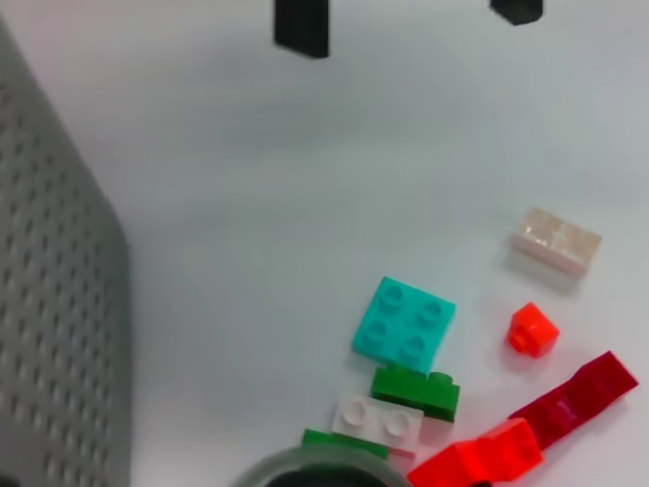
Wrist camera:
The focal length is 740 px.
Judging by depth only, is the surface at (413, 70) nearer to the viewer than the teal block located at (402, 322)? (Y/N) N
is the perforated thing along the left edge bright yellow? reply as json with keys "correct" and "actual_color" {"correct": false, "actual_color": "gray"}
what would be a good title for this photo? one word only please bricks
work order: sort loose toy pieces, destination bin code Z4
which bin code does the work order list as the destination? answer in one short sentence the destination bin code is Z4.
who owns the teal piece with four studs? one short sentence i can't tell who owns it from the photo.
